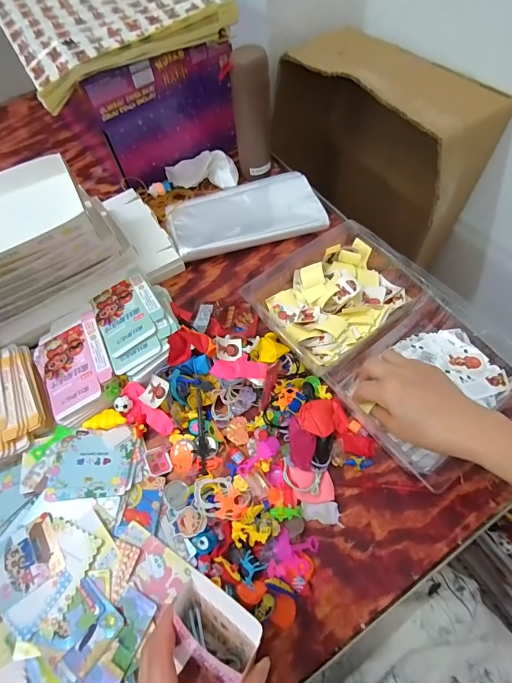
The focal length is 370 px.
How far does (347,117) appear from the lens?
926 millimetres

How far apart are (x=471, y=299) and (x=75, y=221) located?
2.866 feet

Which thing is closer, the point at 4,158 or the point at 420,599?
the point at 420,599

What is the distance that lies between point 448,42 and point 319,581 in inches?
40.14

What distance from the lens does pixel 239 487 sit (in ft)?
1.365

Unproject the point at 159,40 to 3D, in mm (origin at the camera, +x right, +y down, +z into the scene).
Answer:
(-134, -415, 511)

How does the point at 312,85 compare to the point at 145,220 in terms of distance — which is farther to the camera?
the point at 312,85

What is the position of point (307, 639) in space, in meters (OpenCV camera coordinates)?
(0.049, 0.284, 0.352)

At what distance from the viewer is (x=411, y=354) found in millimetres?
482

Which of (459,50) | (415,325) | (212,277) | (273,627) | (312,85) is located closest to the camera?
(273,627)

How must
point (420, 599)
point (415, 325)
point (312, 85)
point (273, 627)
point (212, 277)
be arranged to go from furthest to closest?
point (312, 85) → point (212, 277) → point (415, 325) → point (420, 599) → point (273, 627)

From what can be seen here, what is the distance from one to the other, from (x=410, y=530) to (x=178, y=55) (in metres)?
0.713

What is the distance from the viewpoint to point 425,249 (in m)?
0.767

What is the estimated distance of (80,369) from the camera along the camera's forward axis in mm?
469

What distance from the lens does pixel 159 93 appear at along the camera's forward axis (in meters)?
0.583

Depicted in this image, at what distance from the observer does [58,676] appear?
33.3 cm

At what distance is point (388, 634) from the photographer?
409 millimetres

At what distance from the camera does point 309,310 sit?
0.500 metres

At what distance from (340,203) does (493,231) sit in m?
0.402

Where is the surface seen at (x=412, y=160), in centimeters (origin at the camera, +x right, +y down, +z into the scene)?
(36.3, -41.8, 85.6)

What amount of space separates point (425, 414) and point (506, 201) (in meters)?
0.638

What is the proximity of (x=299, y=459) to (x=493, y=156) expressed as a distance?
72.9cm

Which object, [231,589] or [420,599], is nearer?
[231,589]
